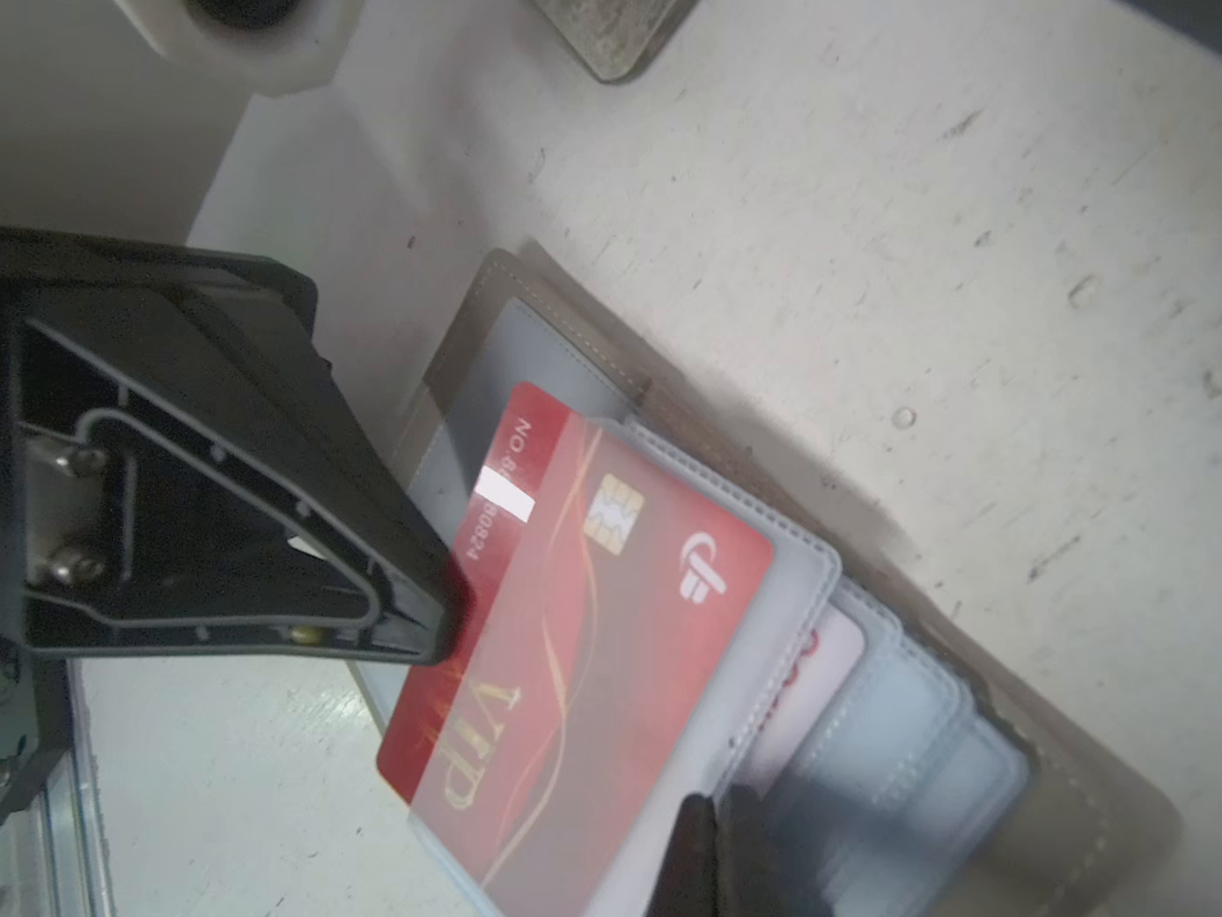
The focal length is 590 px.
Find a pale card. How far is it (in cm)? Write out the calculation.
Location: (822, 664)
Opposite edges: (755, 787), (851, 619)
Size in the image = √((851 - 755)² + (787 - 619)²) = 193 px
Physical size ≈ 2.9 cm
Distance from the camera = focal length · physical size / size in the image = 590 · 2.9 / 193 = 8.9 cm
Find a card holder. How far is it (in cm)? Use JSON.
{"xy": [1076, 820], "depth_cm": 7.8}
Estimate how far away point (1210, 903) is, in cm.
7.1
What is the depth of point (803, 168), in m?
0.11
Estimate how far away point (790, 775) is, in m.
0.09
